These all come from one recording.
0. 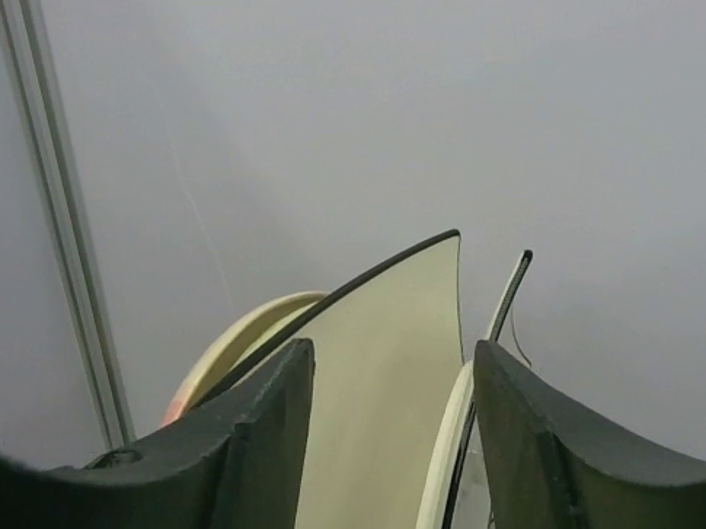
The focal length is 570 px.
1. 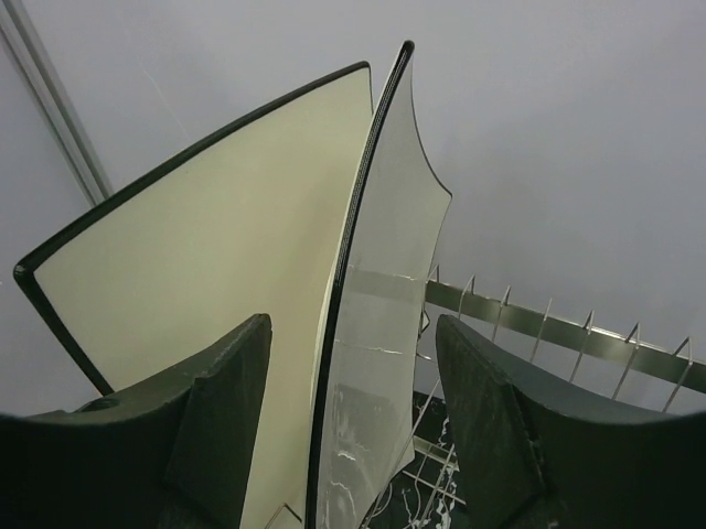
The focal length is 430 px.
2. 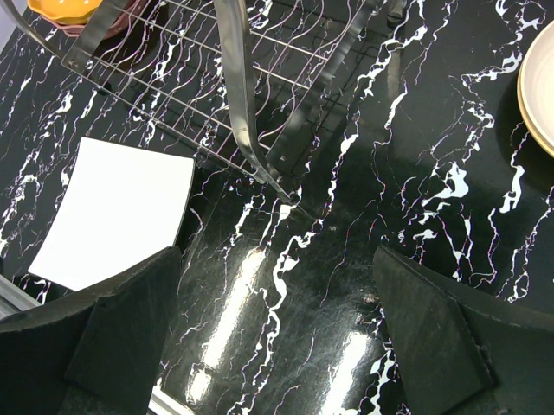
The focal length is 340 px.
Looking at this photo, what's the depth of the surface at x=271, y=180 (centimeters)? 34.6
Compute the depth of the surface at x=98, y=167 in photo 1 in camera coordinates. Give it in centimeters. 63.8
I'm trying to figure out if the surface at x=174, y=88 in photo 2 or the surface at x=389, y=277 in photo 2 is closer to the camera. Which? surface at x=389, y=277 in photo 2
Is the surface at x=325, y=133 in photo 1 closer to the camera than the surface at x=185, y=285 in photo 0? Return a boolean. true
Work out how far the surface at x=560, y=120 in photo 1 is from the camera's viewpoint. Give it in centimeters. 36.9
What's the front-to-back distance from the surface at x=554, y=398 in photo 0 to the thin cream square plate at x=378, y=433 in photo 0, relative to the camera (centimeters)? 18.4
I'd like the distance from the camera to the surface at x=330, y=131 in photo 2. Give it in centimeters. 41.3
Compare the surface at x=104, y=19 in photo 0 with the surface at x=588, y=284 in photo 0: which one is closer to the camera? surface at x=588, y=284 in photo 0
